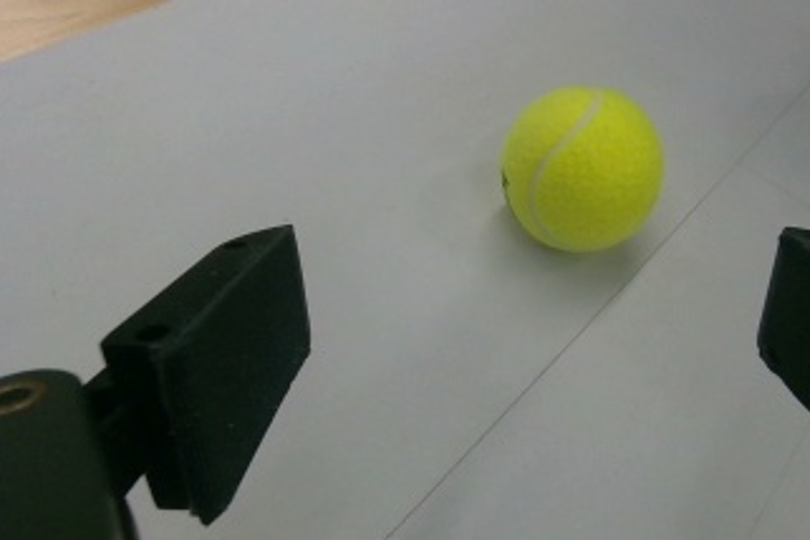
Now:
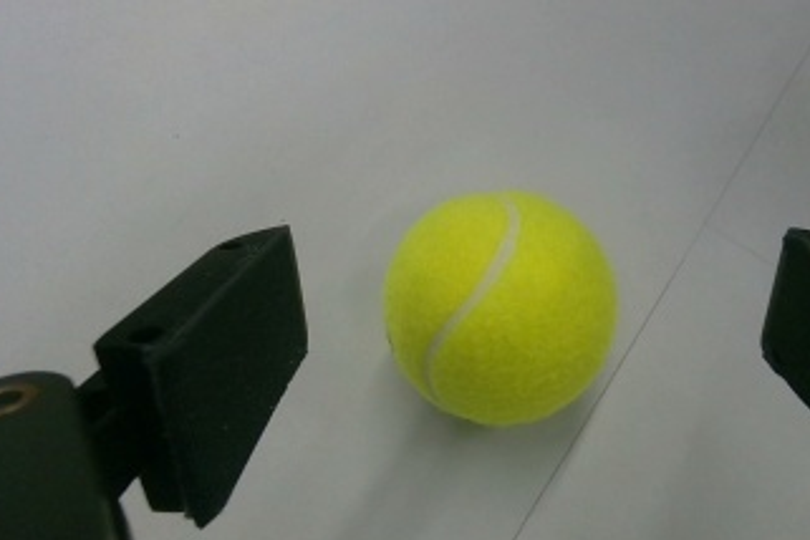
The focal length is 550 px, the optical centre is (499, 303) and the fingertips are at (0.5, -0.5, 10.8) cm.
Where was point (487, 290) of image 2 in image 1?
[578, 132]
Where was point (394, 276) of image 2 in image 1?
[514, 130]
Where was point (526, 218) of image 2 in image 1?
[606, 95]
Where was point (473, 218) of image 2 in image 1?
[571, 92]
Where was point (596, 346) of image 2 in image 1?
[648, 183]
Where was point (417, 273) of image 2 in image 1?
[531, 123]
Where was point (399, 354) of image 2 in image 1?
[513, 183]
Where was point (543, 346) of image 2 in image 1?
[612, 171]
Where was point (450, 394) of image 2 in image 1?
[546, 205]
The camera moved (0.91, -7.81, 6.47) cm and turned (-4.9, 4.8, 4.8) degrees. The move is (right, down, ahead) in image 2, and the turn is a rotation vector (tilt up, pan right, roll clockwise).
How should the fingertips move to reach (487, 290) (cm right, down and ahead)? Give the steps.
Same point in image 1: (578, 132)
Lens distortion: small
Corrected for the turn = (578, 132) rotated by (4.9, -4.8, -4.8) degrees = (516, 76)
Parallax in y = 76 − 290 = -214 px
Pixels from centre = 76 − 303 = -227 px
Depth = (focal length × move down − pixels from centre × move ahead) ÷ parallax = (550 × (-7.81) − (-227) × 6.47) ÷ (-214) = (-4295.5 − (-1468.69)) ÷ (-214) = -2826.81 ÷ (-214) = 13.2 cm
Right of the camera = (x − centre x) × depth ÷ focal length = (487 − 499) × 13.2 ÷ 550 = -0.3 cm
Down from the camera = (y − centre y) × depth ÷ focal length = (290 − 303) × 13.2 ÷ 550 = -0.3 cm
From the fingertips = (right, down, depth) − fingertips = (-0.3, -0.3, 13.2) − (0.5, -0.5, 10.8) = (-0.8, 0.2, 2.4) cm
Between the fingers? no
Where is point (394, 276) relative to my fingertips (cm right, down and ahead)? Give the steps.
Same point in image 1: (514, 130)
Lens distortion: small
Corrected for the turn = (514, 130) rotated by (4.9, -4.8, -4.8) degrees = (451, 78)
Parallax in y = 78 − 276 = -198 px
Pixels from centre = 78 − 303 = -225 px
Depth = (focal length × move down − pixels from centre × move ahead) ÷ parallax = (550 × (-7.81) − (-225) × 6.47) ÷ (-198) = (-4295.5 − (-1455.75)) ÷ (-198) = -2839.75 ÷ (-198) = 14.3 cm
Right of the camera = (x − centre x) × depth ÷ focal length = (394 − 499) × 14.3 ÷ 550 = -2.7 cm
Down from the camera = (y − centre y) × depth ÷ focal length = (276 − 303) × 14.3 ÷ 550 = -0.7 cm
From the fingertips = (right, down, depth) − fingertips = (-2.7, -0.7, 14.3) − (0.5, -0.5, 10.8) = (-3.2, -0.2, 3.5) cm
Between the fingers? no
